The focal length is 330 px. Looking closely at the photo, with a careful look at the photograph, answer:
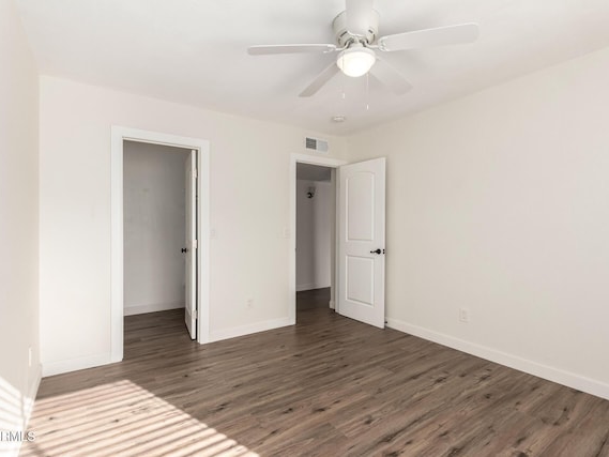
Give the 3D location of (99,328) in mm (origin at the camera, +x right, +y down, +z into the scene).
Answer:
(-1820, 881, 2893)

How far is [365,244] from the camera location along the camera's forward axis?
13.5ft

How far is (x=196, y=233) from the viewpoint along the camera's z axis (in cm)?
347

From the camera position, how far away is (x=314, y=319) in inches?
171

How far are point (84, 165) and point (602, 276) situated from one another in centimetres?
415

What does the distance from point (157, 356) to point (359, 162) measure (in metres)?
3.17

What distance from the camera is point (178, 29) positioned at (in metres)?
2.05

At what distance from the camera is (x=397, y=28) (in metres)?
2.03

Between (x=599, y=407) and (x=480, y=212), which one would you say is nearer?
(x=599, y=407)

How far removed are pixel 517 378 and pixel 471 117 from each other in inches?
91.1

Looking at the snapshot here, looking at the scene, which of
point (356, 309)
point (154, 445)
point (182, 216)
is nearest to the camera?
point (154, 445)

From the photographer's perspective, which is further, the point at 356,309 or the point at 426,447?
the point at 356,309

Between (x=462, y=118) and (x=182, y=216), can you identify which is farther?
(x=182, y=216)

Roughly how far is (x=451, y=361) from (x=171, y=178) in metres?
4.32

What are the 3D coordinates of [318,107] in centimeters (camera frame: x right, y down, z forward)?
(14, -124, 338)

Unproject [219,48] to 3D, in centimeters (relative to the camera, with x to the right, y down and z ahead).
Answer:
(-58, -124, 226)

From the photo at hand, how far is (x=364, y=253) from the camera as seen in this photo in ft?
13.5

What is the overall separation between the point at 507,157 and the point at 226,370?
304 centimetres

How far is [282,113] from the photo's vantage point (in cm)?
358

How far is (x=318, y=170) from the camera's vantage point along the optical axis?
560 cm

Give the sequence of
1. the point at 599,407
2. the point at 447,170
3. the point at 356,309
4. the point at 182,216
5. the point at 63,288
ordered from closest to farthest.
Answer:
the point at 599,407 < the point at 63,288 < the point at 447,170 < the point at 356,309 < the point at 182,216

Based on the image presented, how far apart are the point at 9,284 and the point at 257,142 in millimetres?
2655

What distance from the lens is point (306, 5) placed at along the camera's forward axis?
5.94 feet
